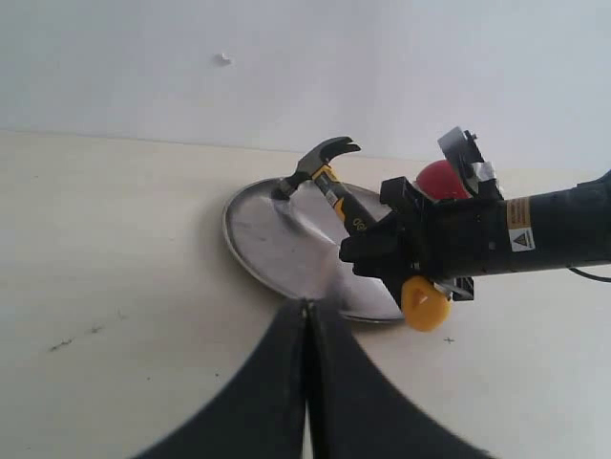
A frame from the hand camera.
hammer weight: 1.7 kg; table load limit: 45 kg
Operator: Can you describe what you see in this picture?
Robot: A black robot hand on an arm is holding a hammer with a black and yellow handle over a round grey plate on a pale table, with a red round object and an orange one close by.
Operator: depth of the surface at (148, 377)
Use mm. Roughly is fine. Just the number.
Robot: 329
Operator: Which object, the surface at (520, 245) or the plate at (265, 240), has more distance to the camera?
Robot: plate at (265, 240)
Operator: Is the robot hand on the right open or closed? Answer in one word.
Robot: Closed
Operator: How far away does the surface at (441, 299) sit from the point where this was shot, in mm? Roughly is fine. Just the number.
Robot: 353
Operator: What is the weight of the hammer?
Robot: The hammer weighs 1.7 kg.
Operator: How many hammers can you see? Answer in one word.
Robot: One
